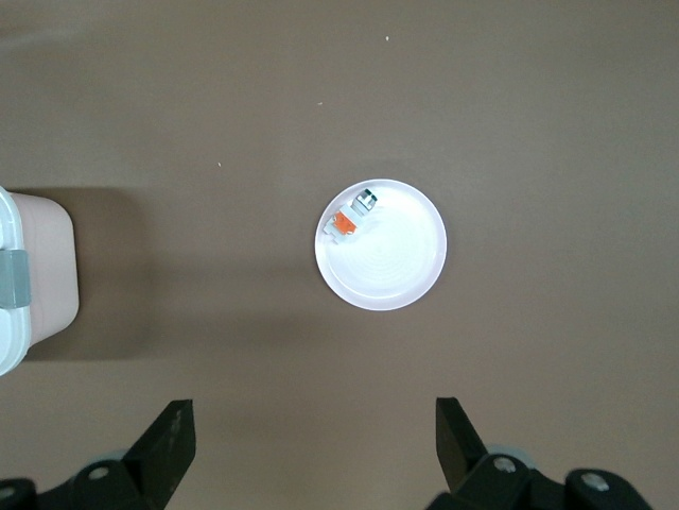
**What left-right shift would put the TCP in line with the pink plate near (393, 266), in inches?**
right: 3.5

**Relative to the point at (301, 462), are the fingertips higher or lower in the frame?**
higher

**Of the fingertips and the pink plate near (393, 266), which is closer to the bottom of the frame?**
the fingertips

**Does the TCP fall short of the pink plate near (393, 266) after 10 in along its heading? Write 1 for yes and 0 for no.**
1

